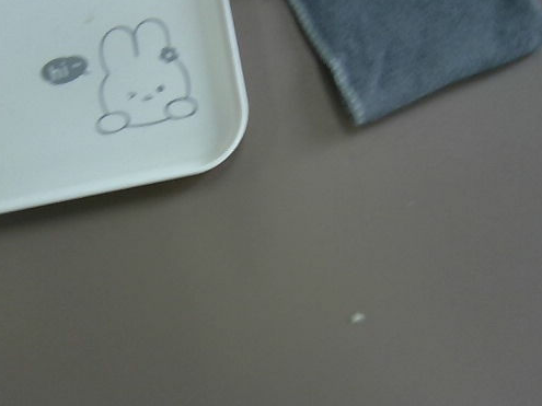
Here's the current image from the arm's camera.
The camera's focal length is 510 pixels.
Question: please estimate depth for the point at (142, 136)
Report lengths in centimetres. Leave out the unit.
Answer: 29.7

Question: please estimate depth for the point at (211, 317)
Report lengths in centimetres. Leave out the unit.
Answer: 28.7

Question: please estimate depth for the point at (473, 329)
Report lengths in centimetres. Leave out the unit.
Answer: 28.6

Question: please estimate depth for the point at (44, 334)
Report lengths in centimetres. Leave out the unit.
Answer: 28.8

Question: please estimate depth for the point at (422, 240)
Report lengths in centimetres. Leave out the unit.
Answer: 29.1

